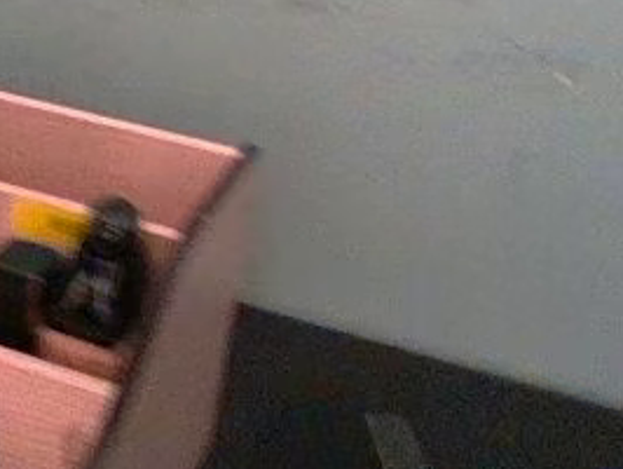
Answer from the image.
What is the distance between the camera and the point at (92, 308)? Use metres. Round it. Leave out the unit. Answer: 0.27
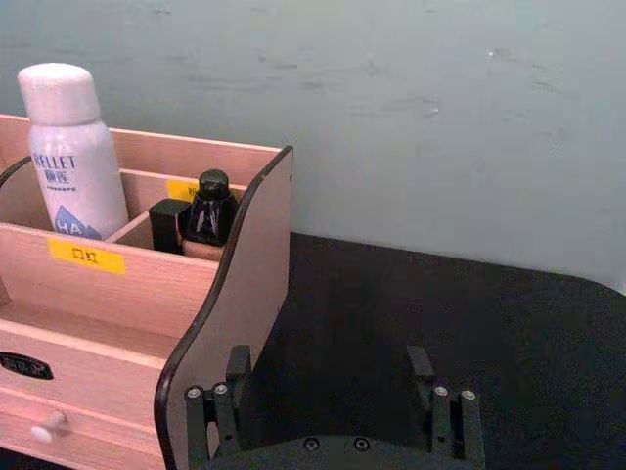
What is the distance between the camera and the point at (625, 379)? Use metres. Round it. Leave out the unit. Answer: 0.29
